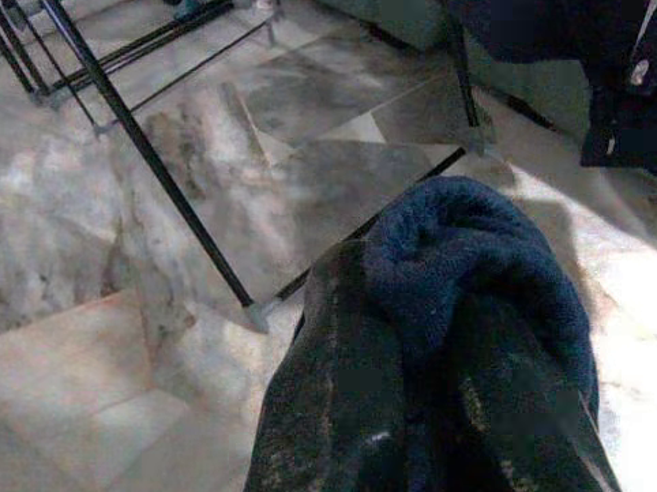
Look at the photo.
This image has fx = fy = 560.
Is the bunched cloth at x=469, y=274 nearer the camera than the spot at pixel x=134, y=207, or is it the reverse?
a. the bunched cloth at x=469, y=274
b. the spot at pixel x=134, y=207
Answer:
a. the bunched cloth at x=469, y=274
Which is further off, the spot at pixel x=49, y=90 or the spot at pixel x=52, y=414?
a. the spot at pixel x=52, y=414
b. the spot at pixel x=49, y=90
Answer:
b. the spot at pixel x=49, y=90
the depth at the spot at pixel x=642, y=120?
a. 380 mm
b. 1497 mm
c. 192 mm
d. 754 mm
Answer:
a. 380 mm
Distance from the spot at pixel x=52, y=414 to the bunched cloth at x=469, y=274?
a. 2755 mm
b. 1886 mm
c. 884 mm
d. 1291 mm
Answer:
c. 884 mm
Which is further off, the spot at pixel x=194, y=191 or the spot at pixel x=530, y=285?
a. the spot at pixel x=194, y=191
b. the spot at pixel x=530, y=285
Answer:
a. the spot at pixel x=194, y=191
